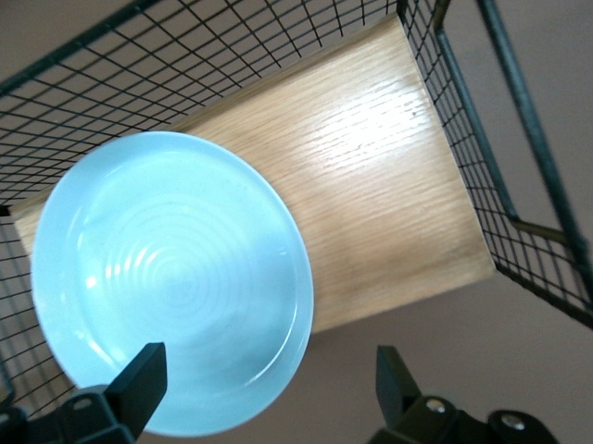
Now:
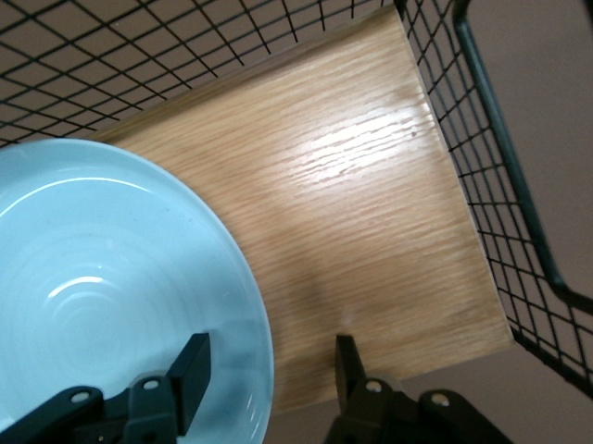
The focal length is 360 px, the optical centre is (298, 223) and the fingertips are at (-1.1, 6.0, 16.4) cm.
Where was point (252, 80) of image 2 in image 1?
[288, 79]
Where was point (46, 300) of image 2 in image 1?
[140, 253]
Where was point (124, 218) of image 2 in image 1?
[195, 189]
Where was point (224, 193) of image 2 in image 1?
[270, 167]
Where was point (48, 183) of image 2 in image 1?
[138, 166]
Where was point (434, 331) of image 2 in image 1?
[433, 265]
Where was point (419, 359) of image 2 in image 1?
[423, 286]
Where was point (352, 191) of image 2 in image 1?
[368, 161]
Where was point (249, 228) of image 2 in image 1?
[290, 192]
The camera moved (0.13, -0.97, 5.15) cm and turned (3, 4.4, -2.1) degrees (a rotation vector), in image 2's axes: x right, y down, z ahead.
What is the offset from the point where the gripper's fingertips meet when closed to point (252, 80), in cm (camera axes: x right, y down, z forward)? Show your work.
Same point in image 1: (288, 79)
Lens distortion: small
With the camera's turn undone = (288, 79) rotated by (-3, -4.4, 2.1) degrees = (266, 99)
Shift in y = 99 − 80 = 19 px
Pixels from centre = 99 − 223 = -124 px
Depth = (focal length × move down − pixels from centre × move ahead) / shift = (360 × (-0.97) − (-124) × 5.15) / 19 = (-349.2 − (-638.6)) / 19 = 289.4 / 19 = 15.2 cm
Right of the camera = (x − centre x) × depth / focal length = (252 − 298) × 15.2 / 360 = -1.9 cm
Down from the camera = (y − centre y) × depth / focal length = (80 − 223) × 15.2 / 360 = -6.0 cm
Offset = (right, down, depth) − fingertips = (-1.9, -6.0, 15.2) − (-1.1, 6.0, 16.4) = (-0.8, -12.0, -1.2) cm
Would closing now pinch that exact spot? no
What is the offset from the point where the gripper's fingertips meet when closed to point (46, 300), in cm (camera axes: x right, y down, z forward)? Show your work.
Same point in image 1: (140, 253)
Lens distortion: small
With the camera's turn undone = (140, 253) rotated by (-3, -4.4, 2.1) degrees = (103, 267)
Shift in x = 103 − 46 = 57 px
Pixels from centre = 103 − 298 = -195 px
Depth = (focal length × move right − pixels from centre × move ahead) / shift = (360 × 0.13 − (-195) × 5.15) / 57 = (46.8 − (-1004.25)) / 57 = 1051.05 / 57 = 18.4 cm
Right of the camera ≈ -13.1 cm
Down from the camera ≈ 4.0 cm
Offset = (right, down, depth) − fingertips = (-13.1, 4.0, 18.4) − (-1.1, 6.0, 16.4) = (-12.0, -2.0, 2.0) cm
Would closing now pinch that exact spot? no
